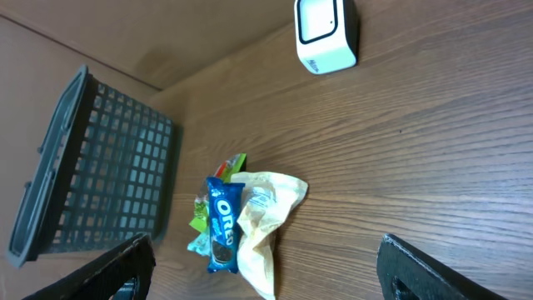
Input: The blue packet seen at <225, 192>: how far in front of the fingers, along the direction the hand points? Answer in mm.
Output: About 280 millimetres.
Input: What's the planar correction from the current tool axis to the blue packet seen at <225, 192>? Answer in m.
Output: Move the gripper 0.062 metres to the left and 0.163 metres down.
